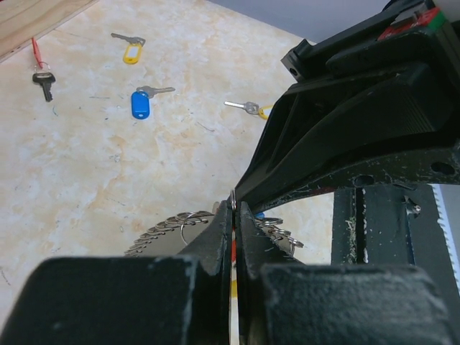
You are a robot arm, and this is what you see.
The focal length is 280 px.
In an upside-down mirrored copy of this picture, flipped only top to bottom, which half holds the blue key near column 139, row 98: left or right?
Left.
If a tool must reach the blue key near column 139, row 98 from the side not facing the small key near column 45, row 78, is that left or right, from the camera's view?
Right.
